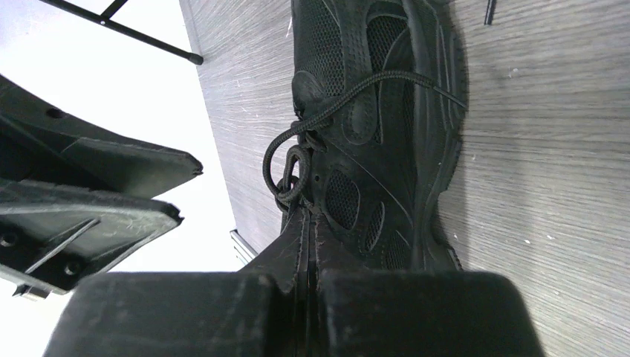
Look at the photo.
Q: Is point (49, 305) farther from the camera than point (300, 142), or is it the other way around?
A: point (49, 305)
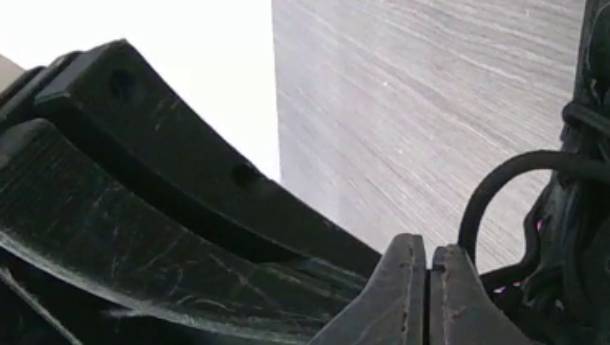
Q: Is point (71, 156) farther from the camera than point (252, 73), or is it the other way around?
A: point (252, 73)
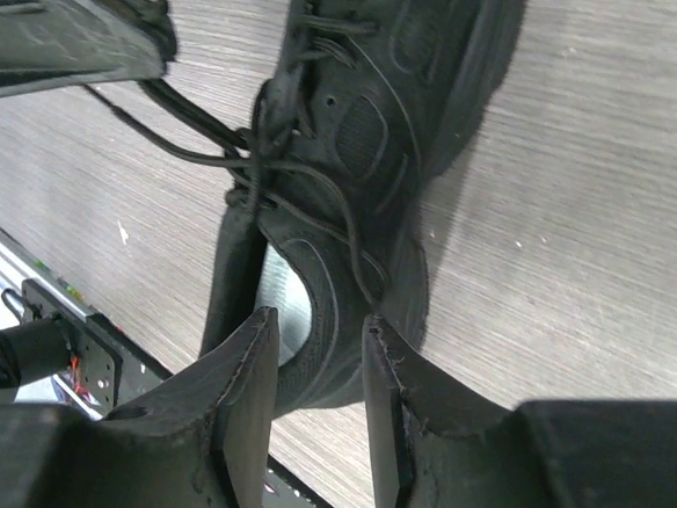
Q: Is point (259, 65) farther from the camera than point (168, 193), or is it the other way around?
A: point (168, 193)
